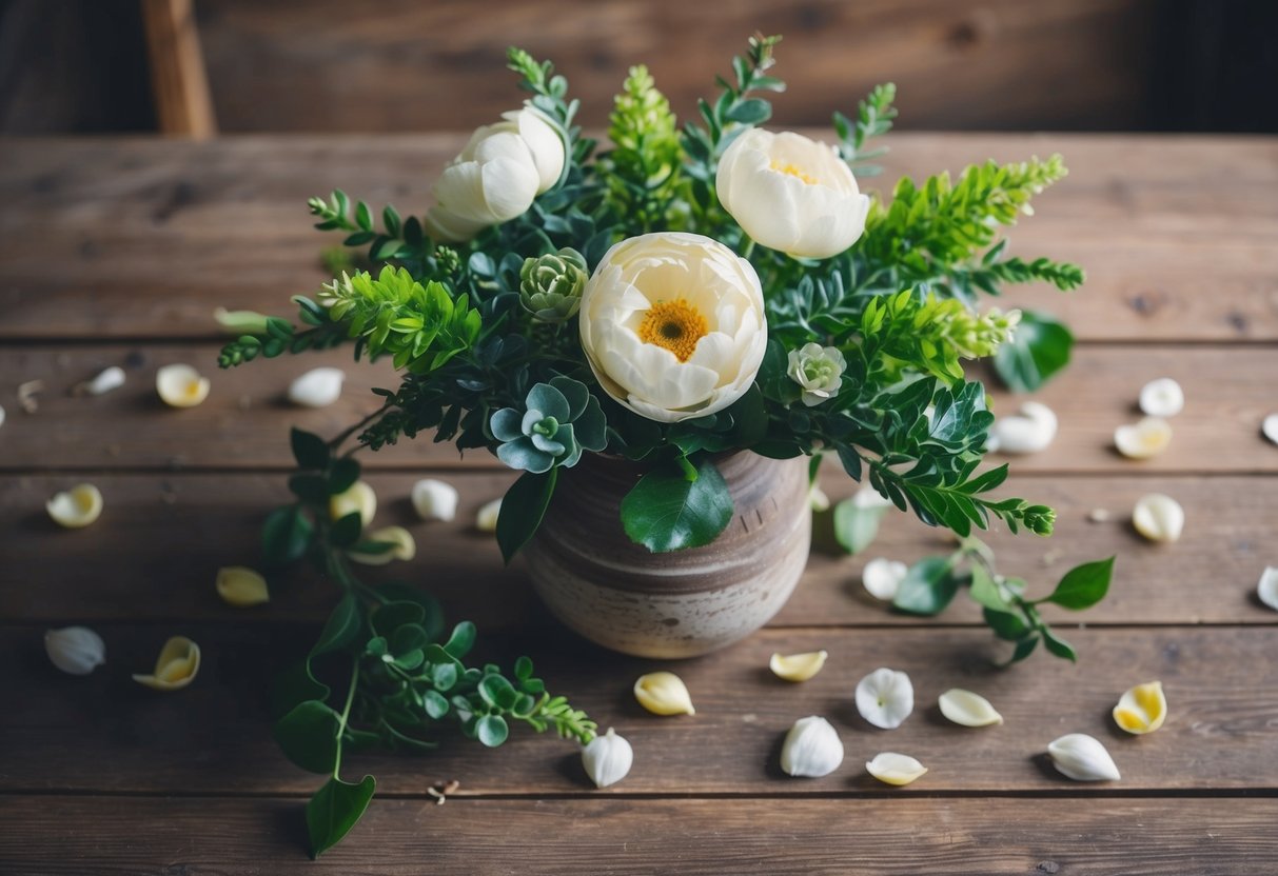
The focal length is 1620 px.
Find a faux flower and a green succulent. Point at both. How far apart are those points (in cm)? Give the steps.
Faux flower: at (672, 325), depth ≈ 71.8 cm
Green succulent: at (550, 426), depth ≈ 71.1 cm
Gap in the image plane ≈ 7.0 cm
Depth gap = 71.8 - 71.1 = 0.7 cm
Straight-line distance = √(gap in the image plane² + depth gap²) = √(7.0² + 0.7²) = 7.0 cm
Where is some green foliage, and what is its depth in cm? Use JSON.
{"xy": [1002, 595], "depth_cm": 90.7}
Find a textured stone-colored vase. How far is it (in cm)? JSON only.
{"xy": [671, 580], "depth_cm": 80.0}
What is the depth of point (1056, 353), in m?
1.05
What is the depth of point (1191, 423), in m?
1.02
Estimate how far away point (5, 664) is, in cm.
88.7
